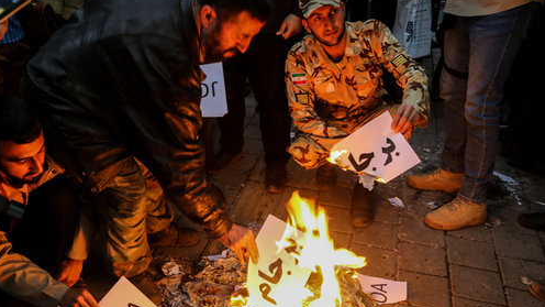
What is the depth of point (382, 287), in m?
3.070
